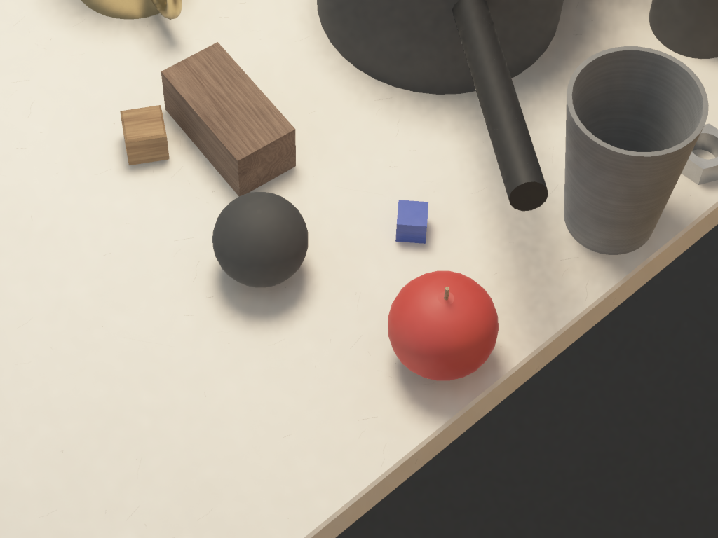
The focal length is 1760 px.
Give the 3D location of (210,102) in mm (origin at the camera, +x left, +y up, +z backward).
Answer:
(92, 103, -1084)

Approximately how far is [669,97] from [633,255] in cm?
10.4

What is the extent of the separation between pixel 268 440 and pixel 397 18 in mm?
278

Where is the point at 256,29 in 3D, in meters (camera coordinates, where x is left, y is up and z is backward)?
(0.068, 0.159, -1.168)

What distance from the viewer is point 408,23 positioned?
1.09 metres

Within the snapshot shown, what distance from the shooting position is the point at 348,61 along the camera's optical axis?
115.3 cm

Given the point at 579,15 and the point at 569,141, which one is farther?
the point at 579,15

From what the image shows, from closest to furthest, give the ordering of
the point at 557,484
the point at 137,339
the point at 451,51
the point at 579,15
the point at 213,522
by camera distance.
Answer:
1. the point at 213,522
2. the point at 137,339
3. the point at 451,51
4. the point at 579,15
5. the point at 557,484

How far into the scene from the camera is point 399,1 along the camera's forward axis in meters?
1.07

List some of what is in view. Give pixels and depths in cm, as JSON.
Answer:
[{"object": "nut", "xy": [700, 165], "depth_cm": 109.1}, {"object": "ball", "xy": [260, 239], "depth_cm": 101.1}]

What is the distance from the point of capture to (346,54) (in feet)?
3.77

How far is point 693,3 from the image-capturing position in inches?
44.16

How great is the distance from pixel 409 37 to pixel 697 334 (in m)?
0.97

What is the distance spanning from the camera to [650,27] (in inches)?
46.30

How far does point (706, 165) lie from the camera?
3.579 ft

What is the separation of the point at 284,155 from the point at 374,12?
0.11 metres

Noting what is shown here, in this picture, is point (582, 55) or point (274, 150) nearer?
point (274, 150)

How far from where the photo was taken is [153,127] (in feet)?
3.57
